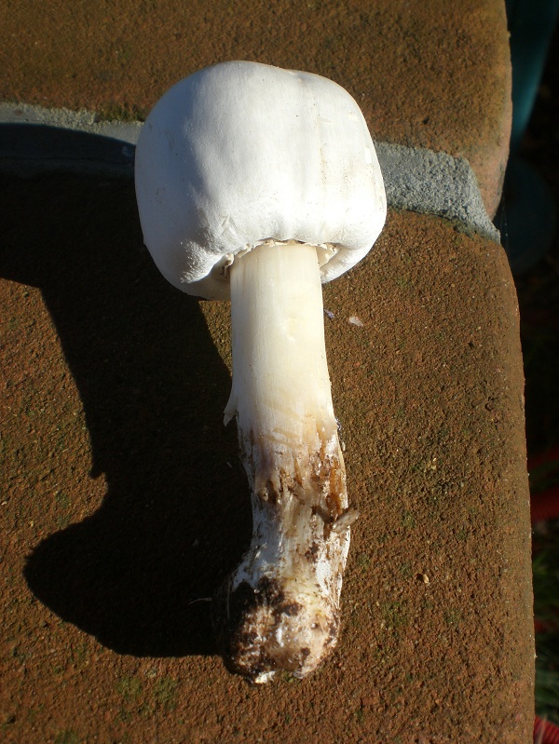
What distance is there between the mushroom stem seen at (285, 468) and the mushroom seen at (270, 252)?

5 centimeters

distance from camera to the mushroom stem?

23 centimeters

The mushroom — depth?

23 centimeters

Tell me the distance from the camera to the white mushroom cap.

22 centimeters

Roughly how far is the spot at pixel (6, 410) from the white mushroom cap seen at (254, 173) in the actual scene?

8 centimeters

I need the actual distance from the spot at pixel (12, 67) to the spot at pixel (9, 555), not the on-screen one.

13 centimeters

